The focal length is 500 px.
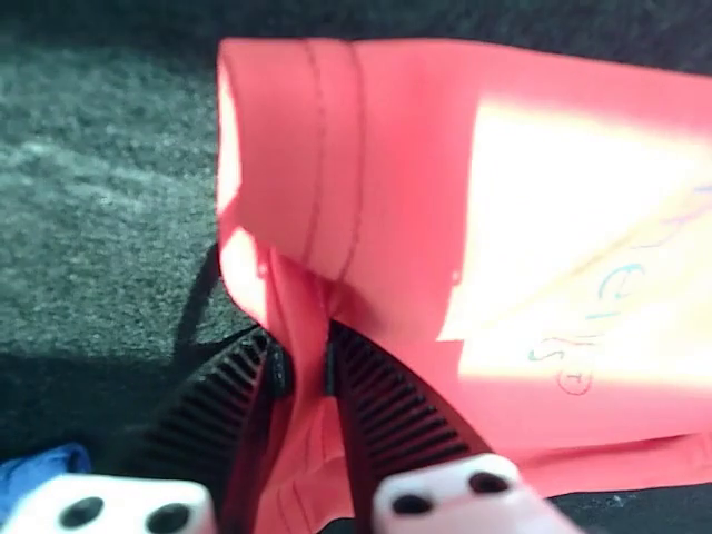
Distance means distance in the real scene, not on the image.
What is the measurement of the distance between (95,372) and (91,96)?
6.7 cm

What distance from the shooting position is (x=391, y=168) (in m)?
0.10

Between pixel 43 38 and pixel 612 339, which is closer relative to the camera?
pixel 43 38

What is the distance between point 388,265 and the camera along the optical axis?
0.383 ft

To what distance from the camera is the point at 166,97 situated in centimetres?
8.3

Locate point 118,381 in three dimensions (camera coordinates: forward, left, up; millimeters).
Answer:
(122, 54, -29)

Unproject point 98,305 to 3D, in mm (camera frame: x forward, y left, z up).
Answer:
(108, 52, -10)

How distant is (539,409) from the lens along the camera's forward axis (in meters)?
0.15

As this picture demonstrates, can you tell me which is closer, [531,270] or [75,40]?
[75,40]

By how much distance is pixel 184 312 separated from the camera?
11.0 cm

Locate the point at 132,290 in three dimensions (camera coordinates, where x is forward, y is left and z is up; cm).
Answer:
(10.6, 4.4, -0.7)

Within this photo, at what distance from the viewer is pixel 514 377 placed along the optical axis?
14.2 cm

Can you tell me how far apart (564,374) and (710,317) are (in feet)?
0.14

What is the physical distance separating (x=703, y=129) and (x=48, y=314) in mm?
145

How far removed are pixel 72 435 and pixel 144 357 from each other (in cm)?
3.5

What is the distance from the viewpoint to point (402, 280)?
12.0 centimetres

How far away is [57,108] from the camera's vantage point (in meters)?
0.08

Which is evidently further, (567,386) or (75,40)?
(567,386)

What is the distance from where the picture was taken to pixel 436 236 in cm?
11.5

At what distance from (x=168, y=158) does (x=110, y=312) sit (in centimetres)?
4.0

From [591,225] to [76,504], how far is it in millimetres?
116
